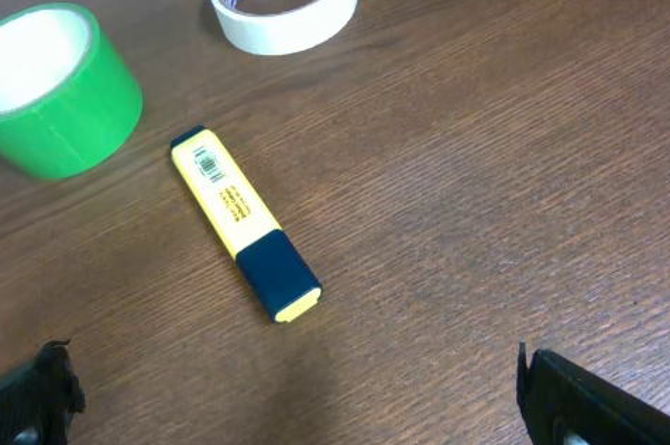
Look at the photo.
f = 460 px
The fingertips lie closer to one of the yellow highlighter @ 284,282 and the green roll @ 48,59: the yellow highlighter.
